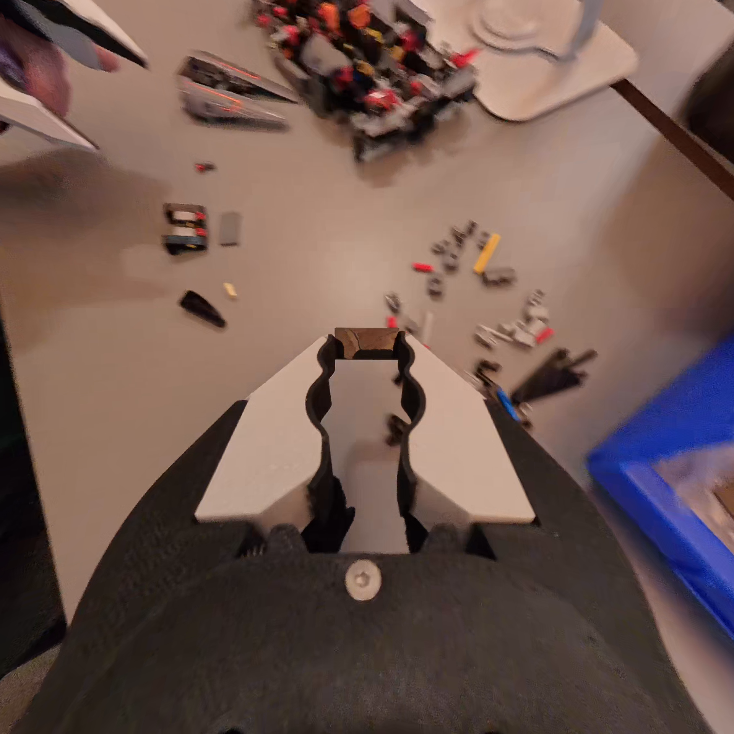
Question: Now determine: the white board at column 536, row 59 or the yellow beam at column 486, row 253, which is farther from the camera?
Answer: the white board

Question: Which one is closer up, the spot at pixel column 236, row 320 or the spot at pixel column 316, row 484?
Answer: the spot at pixel column 316, row 484

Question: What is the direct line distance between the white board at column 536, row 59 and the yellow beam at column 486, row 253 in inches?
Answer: 9.2 inches

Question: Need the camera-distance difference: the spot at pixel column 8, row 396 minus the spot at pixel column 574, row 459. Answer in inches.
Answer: 1.4 inches

